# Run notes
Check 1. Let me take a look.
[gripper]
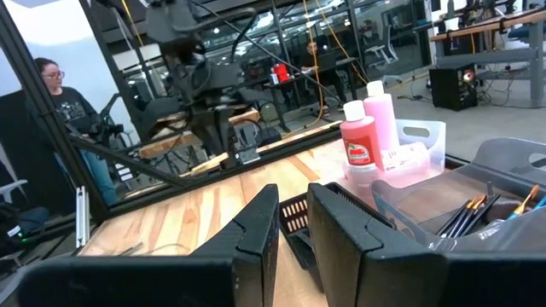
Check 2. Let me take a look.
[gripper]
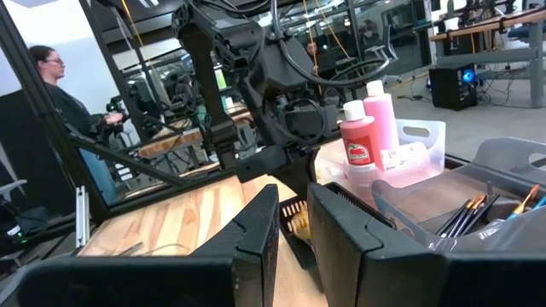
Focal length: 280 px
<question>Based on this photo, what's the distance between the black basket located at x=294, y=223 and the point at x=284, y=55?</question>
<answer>About 0.24 m</answer>
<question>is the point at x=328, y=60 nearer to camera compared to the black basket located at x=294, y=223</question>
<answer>Nope</answer>
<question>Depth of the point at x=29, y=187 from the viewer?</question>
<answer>About 2.62 m</answer>
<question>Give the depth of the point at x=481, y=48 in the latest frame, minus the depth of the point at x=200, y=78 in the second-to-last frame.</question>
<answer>2.89 m</answer>
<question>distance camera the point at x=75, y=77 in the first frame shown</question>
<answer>About 2.93 m</answer>
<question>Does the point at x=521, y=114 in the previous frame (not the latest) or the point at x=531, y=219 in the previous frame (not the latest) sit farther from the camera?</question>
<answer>The point at x=521, y=114 in the previous frame (not the latest)</answer>
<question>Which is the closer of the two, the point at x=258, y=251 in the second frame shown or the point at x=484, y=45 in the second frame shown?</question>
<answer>The point at x=258, y=251 in the second frame shown</answer>
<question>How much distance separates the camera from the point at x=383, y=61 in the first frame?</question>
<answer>About 4.46 m</answer>
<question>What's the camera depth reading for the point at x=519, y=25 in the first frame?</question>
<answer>About 2.72 m</answer>
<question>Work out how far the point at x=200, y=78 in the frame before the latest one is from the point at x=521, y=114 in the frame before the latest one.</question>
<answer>About 3.40 m</answer>
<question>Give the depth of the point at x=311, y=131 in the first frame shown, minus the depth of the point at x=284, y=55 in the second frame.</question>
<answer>0.57 m</answer>
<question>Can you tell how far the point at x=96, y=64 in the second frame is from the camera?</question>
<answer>About 2.94 m</answer>
